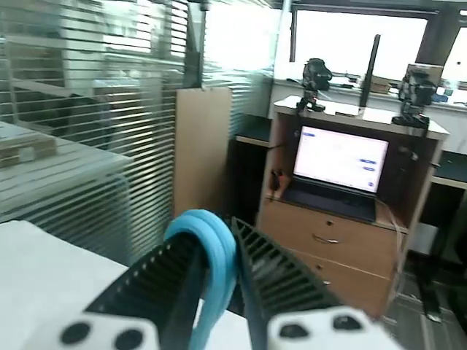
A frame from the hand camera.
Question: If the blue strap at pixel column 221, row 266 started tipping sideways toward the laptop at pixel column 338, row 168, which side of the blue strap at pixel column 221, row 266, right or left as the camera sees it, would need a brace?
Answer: right

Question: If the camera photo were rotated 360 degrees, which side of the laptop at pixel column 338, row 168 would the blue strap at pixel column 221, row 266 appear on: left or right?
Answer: left

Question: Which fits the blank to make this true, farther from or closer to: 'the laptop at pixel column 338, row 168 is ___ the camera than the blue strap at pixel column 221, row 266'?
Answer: farther from

